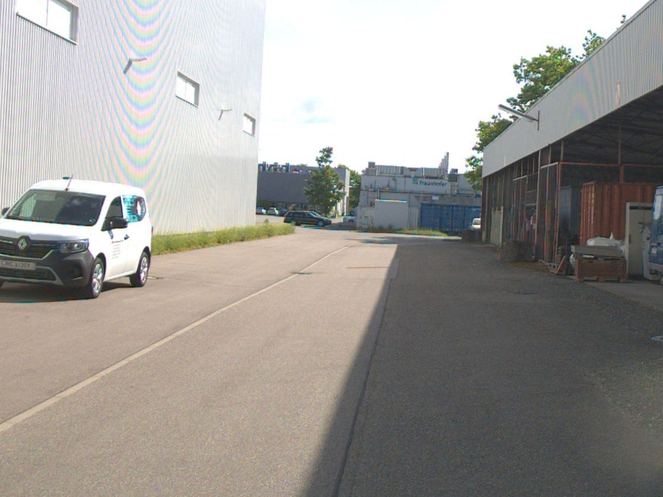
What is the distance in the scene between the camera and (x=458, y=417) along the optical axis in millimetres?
7394

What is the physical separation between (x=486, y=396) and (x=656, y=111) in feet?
79.5

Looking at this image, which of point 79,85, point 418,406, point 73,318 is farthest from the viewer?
point 79,85

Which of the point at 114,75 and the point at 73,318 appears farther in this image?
the point at 114,75

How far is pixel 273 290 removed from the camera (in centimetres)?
1997

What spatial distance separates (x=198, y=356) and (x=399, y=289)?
9736mm

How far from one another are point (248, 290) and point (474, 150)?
5385 centimetres

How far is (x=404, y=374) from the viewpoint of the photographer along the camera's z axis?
31.0ft

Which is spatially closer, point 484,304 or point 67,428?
point 67,428

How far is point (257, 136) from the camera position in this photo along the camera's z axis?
6079 centimetres

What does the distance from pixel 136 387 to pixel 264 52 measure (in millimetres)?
54205

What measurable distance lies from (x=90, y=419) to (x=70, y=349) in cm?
347

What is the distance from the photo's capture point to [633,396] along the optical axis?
27.4ft

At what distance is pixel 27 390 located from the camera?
27.9 feet

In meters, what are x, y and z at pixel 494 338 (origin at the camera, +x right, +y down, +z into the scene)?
(2.07, 1.09, 12.19)

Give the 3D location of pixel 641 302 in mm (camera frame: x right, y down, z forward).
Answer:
(5834, 975, 17914)

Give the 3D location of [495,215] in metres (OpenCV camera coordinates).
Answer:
(9.24, -1.77, 54.03)

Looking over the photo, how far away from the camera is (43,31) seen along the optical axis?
25.4m

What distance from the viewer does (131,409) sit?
7776 millimetres

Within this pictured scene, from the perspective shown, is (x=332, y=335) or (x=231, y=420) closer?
(x=231, y=420)

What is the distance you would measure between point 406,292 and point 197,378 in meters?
10.3

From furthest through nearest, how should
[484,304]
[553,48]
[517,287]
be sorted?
[553,48]
[517,287]
[484,304]

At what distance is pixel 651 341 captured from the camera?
39.8ft
